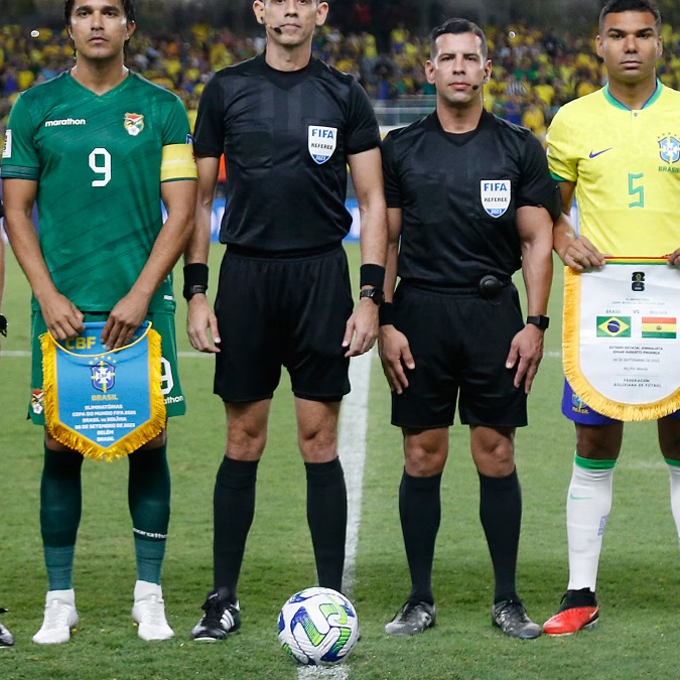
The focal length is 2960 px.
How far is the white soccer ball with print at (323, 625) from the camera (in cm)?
891.4
